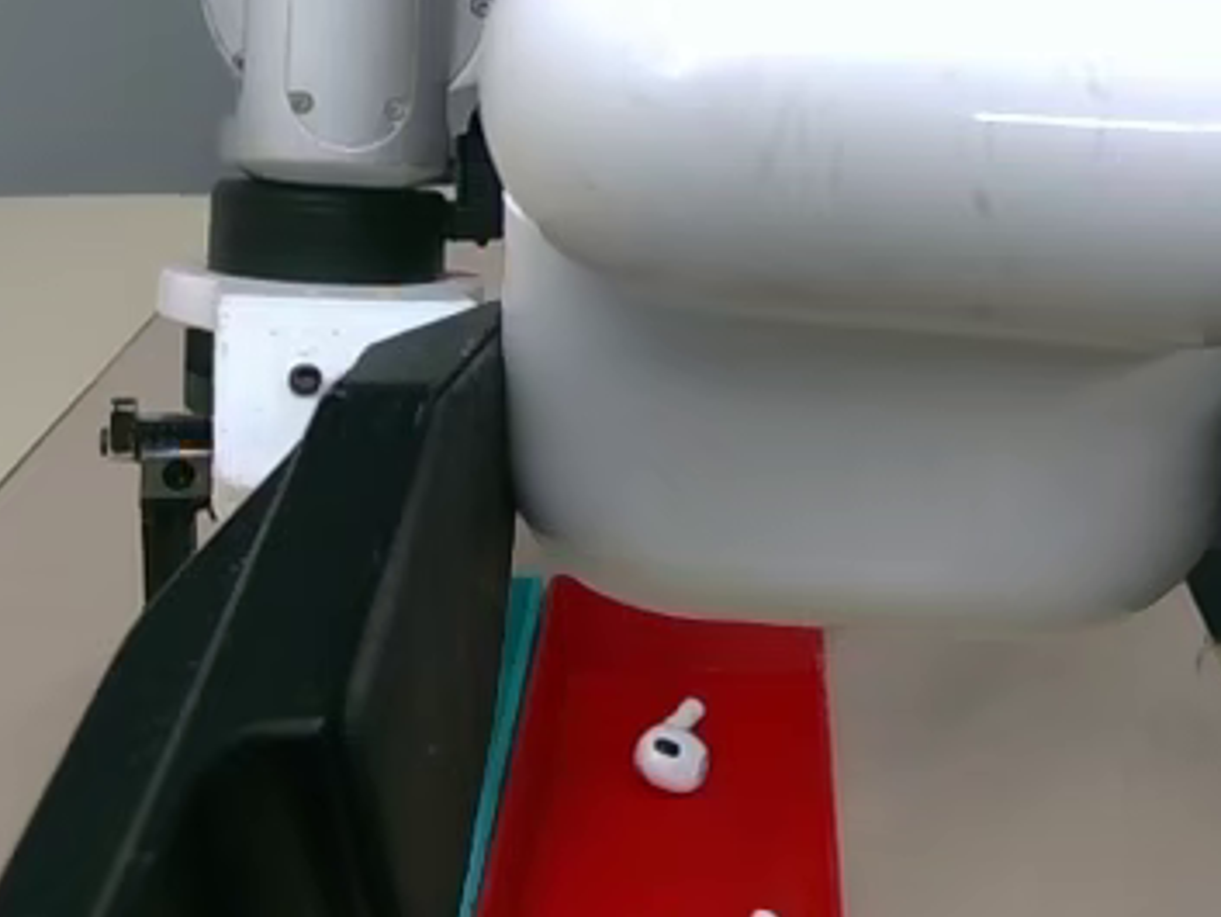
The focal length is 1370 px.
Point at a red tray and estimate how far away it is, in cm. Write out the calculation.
Position in the image: (607, 859)
Opposite edges: (499, 808), (834, 825)
Size in pixels = √((834 - 499)² + (825 - 808)²) = 335 px
Actual size ≈ 7.4 cm
Distance = focal length × actual size / size in pixels = 1370 × 7.4 / 335 = 30.3 cm
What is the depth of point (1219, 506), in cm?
9.5
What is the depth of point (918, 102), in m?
0.072
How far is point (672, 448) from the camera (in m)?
0.090
